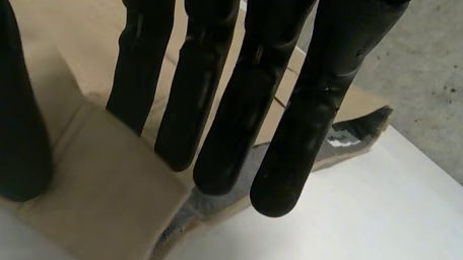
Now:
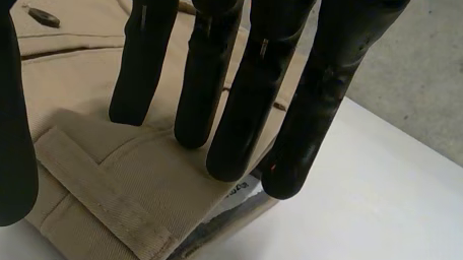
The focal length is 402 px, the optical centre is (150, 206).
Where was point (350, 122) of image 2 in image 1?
out of view
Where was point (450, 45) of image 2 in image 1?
out of view
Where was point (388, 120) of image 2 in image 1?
out of view
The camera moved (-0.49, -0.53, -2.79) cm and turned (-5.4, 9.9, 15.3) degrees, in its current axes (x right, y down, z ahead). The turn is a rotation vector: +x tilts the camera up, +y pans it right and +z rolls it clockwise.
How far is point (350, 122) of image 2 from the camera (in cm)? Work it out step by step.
Match in image 1: out of view, so can't triangulate
Depth by eye ≈ 49.4 cm
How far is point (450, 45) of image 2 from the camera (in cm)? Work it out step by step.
Match in image 1: out of view, so can't triangulate
Depth by eye ≈ 51.8 cm
